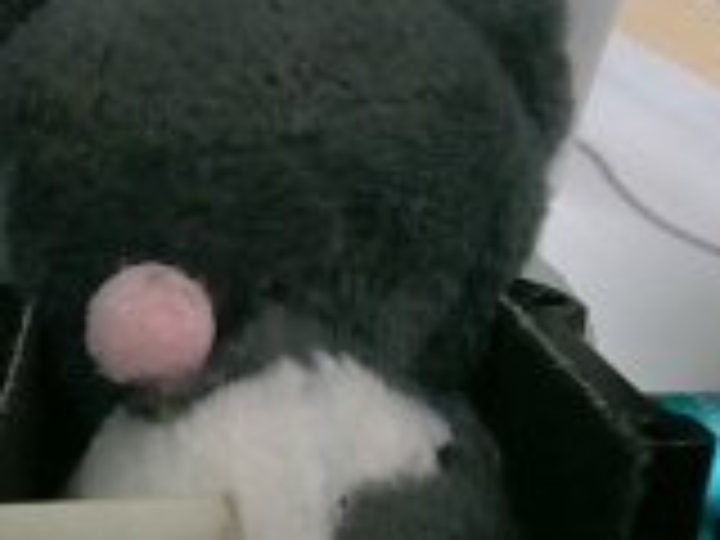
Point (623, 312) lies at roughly 306 mm from the camera.
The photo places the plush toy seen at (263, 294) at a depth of 68 mm.
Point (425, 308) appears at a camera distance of 75 mm.
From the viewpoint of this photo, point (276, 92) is 71 mm away.
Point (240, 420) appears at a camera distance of 63 mm.
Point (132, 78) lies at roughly 70 mm from the camera.
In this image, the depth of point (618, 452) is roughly 75 mm.
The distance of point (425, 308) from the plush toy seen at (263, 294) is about 13 mm.
